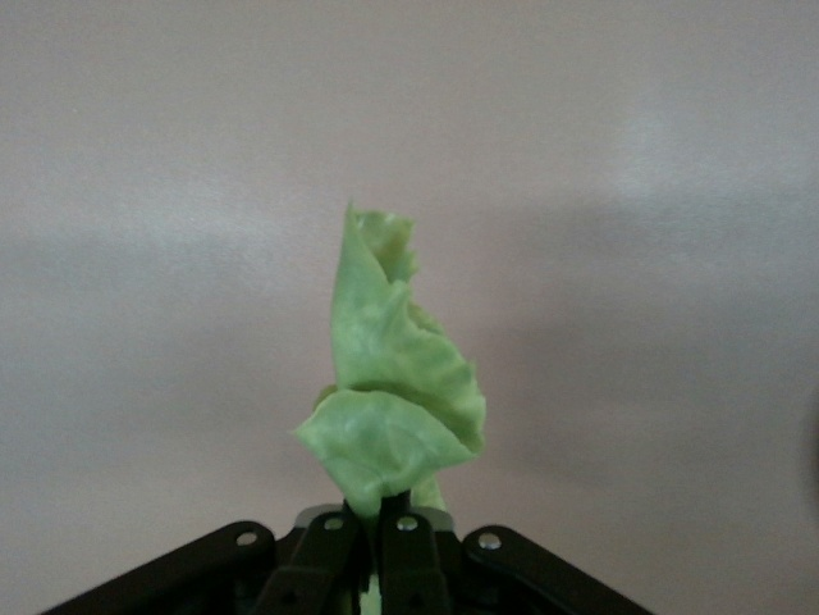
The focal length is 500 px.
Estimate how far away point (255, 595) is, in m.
0.107
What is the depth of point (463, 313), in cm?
28.7
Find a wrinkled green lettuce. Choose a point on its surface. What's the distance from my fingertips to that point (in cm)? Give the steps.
Where the fingertips would meet: at (382, 500), depth ≈ 16.4 cm
Wrinkled green lettuce: at (399, 417), depth ≈ 12.5 cm
Forward = object depth − fingertip depth = 12.5 − 16.4 = -3.9 cm
Right of the fingertips ≈ 0.7 cm
Down from the fingertips ≈ -3.6 cm
Total distance = √(forward² + right² + down²) = √((-3.9)² + 0.7² + (-3.6)²) = 5.4 cm
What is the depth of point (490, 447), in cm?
30.0
